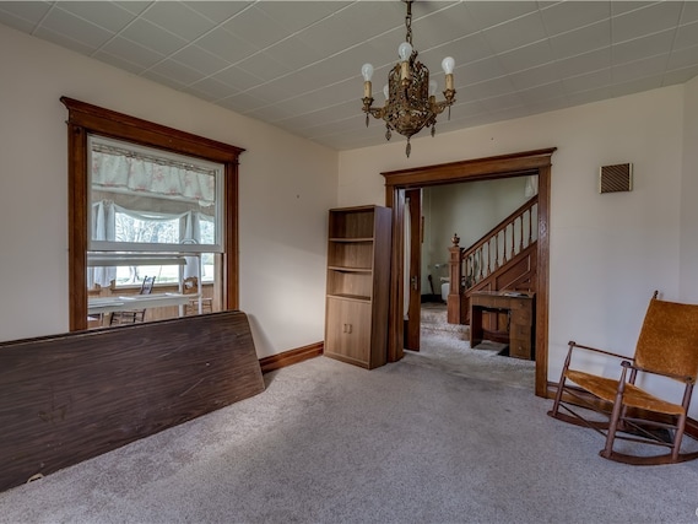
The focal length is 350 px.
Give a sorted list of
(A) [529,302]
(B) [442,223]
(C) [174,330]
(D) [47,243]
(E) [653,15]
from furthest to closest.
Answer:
(B) [442,223], (A) [529,302], (C) [174,330], (D) [47,243], (E) [653,15]

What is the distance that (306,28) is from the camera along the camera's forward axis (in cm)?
210

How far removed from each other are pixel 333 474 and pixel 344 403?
97cm

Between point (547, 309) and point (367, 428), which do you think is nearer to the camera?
point (367, 428)

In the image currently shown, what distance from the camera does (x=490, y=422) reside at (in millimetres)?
2643

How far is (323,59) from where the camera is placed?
2.43m

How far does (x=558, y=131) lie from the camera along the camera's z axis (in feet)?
10.3

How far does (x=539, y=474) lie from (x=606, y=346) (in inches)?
58.5

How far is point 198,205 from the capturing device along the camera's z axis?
323cm

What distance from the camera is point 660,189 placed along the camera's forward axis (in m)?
2.70

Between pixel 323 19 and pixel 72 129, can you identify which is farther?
pixel 72 129

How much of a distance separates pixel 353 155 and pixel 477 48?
7.83 feet

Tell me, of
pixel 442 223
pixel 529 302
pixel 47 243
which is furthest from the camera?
pixel 442 223

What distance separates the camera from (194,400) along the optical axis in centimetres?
269

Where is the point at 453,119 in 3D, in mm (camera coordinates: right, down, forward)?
(1016, -1385, 3431)

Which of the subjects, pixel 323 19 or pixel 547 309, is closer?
pixel 323 19

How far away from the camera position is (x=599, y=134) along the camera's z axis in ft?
9.65

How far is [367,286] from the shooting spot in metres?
4.25

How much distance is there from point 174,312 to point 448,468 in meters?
2.64

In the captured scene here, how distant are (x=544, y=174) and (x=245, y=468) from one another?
129 inches

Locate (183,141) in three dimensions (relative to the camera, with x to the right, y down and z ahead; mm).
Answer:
(-1405, -1019, 3007)

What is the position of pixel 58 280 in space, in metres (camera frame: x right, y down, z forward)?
(-1.93, 0.12, 2.36)

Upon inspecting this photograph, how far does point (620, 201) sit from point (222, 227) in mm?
3443
